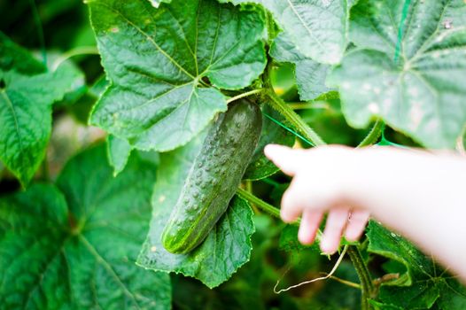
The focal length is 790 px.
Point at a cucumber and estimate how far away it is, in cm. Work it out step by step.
Pixel: (213, 177)
Opposite edges: (174, 251), (252, 103)
Size in the image = √((252 - 174)² + (251 - 103)²) = 167 px
True size ≈ 11.5 cm
Depth = focal length · true size / size in the image = 790 · 11.5 / 167 = 54.4 cm
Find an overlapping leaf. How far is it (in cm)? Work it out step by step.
Pixel: (215, 244)
Opposite edges: (162, 155), (224, 281)
Size in the image = √((224 - 162)² + (281 - 155)²) = 140 px
True size ≈ 10.0 cm
Depth = focal length · true size / size in the image = 790 · 10.0 / 140 = 56.4 cm
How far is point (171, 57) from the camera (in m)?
0.528
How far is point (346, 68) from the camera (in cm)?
46.7
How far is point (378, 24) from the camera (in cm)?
48.5
